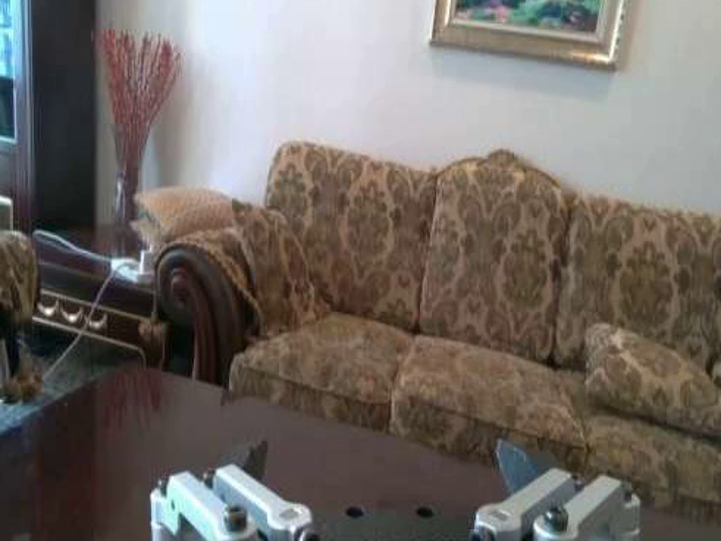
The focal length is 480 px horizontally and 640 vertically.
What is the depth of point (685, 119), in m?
2.010
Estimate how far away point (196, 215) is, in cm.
206.0
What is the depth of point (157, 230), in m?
2.036
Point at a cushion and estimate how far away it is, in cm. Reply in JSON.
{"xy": [501, 213], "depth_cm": 194.5}
